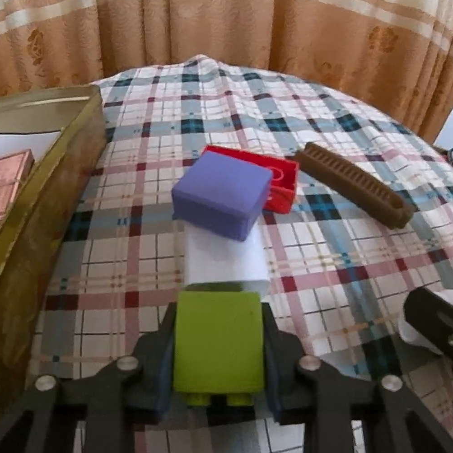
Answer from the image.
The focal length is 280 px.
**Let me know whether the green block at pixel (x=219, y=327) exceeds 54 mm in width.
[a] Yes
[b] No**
[b]

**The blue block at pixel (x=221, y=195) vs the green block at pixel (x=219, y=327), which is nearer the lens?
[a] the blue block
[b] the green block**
[b]

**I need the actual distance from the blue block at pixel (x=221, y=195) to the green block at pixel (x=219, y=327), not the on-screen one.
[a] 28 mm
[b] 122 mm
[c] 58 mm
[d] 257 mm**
[c]

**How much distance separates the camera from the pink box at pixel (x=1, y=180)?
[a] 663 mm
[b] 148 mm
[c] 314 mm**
[b]

